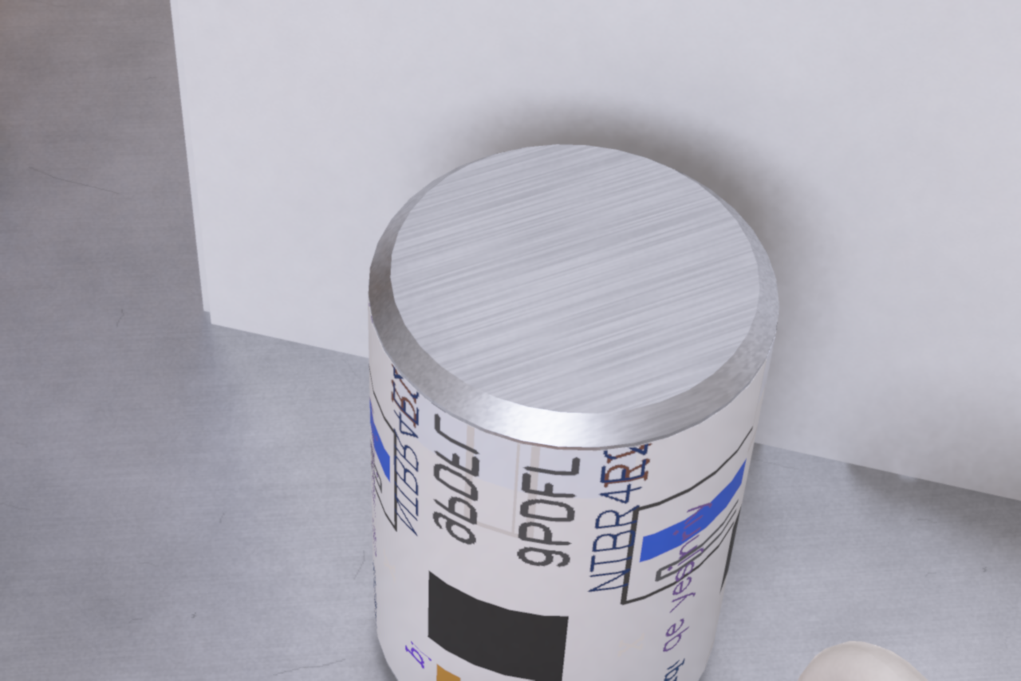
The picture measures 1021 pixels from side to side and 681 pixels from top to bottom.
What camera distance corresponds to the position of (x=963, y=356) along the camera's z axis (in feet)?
1.474

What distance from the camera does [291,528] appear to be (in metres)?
0.466

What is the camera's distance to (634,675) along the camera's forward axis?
16.08 inches

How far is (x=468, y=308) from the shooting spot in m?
0.364

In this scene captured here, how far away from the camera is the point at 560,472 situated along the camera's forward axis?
354mm

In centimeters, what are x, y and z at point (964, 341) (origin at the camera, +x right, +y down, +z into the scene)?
(9.8, 0.0, 44.6)

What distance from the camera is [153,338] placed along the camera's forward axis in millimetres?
502

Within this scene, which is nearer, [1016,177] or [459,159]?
[1016,177]

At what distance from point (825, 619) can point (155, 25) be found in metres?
0.256

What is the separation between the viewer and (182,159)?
0.544 metres

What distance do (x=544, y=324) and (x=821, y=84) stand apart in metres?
0.084

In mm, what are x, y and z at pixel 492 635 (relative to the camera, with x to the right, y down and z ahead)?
(-3, 56, 396)

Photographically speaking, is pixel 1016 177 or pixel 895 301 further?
pixel 895 301

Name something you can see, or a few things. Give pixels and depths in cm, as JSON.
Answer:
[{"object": "can", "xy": [561, 417], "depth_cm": 34.9}]

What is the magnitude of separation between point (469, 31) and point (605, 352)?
0.298 ft

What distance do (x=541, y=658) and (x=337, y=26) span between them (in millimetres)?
135

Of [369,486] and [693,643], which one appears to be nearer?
[693,643]

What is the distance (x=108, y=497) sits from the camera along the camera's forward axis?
1.542 feet
